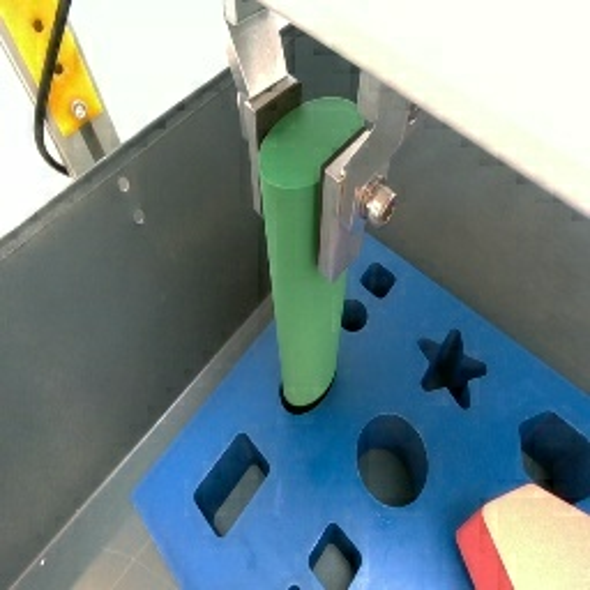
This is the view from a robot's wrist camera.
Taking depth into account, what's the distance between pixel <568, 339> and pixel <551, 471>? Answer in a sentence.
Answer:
The distance is about 8 centimetres.
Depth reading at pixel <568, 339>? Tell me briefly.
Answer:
About 27 centimetres.
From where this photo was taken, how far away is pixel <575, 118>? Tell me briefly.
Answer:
Estimated at 6 centimetres.
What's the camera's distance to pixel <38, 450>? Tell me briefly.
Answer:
24 centimetres, roughly.
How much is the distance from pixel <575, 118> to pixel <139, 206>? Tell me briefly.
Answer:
Just about 24 centimetres.
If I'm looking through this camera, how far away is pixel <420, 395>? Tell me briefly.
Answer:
24 centimetres, roughly.
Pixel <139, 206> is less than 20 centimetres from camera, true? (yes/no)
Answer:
no
